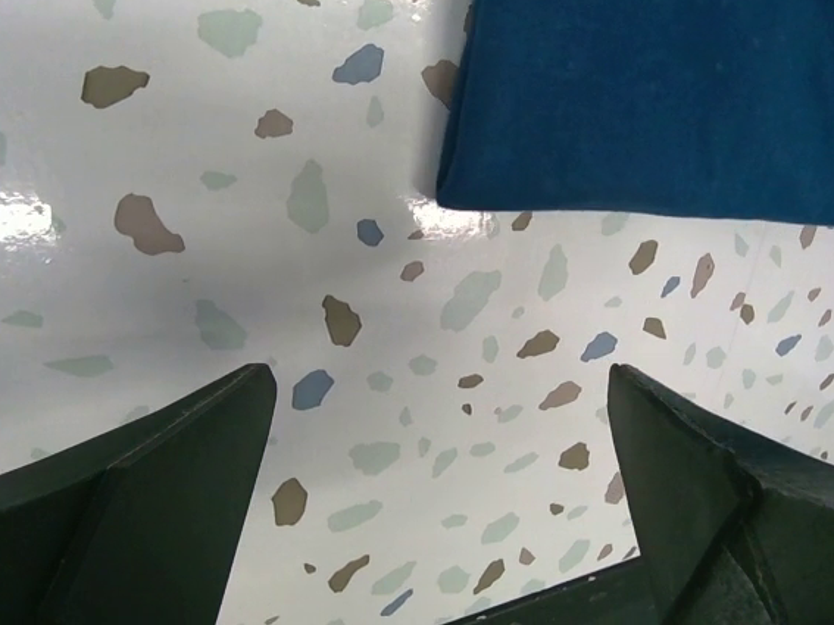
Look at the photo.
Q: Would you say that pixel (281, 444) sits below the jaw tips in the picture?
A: Yes.
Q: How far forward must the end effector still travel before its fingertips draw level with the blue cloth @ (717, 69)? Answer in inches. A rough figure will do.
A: Approx. 4 in.
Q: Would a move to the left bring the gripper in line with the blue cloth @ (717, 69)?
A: No
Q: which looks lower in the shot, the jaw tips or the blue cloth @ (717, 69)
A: The jaw tips.
